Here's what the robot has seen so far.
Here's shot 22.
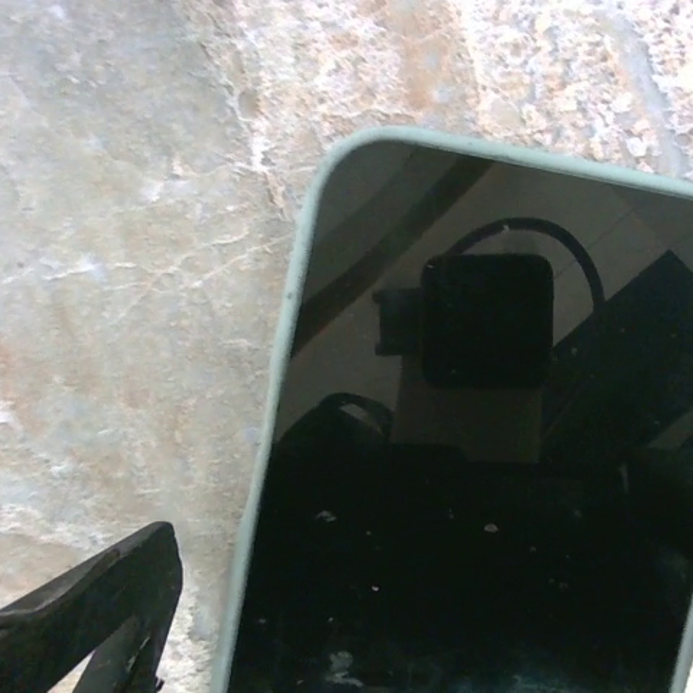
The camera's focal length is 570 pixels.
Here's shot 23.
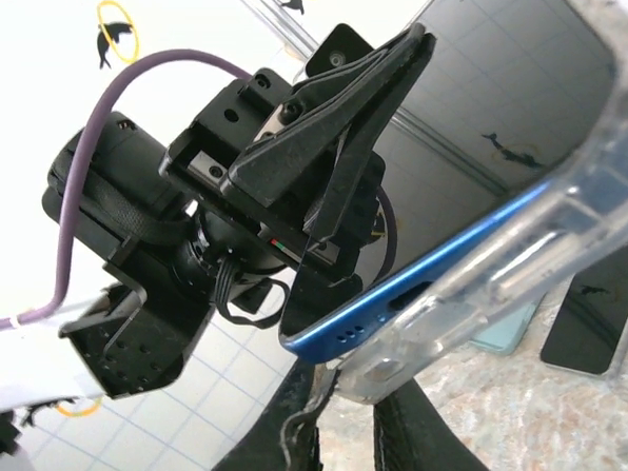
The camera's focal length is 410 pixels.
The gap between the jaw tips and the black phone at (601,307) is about 15 inches.
